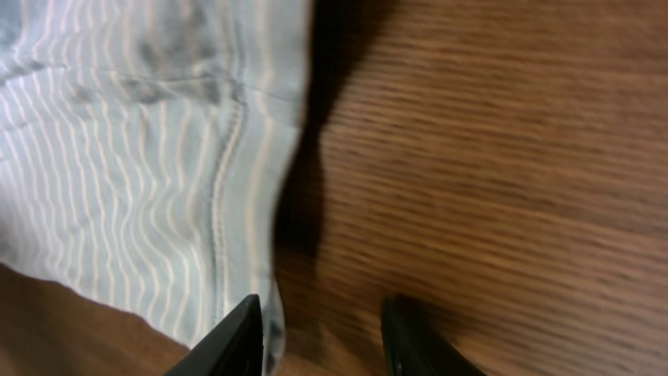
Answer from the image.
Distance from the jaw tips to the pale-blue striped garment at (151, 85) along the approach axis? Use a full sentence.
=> Moving straight along its axis, the tool tip reaches the level of the pale-blue striped garment after 3.6 centimetres.
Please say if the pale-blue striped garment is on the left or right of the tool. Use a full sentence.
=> Relative to the gripper, the pale-blue striped garment is on the left.
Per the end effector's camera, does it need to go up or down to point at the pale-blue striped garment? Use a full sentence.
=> To aim directly at the pale-blue striped garment, the end effector must shift, in its own camera frame, up.
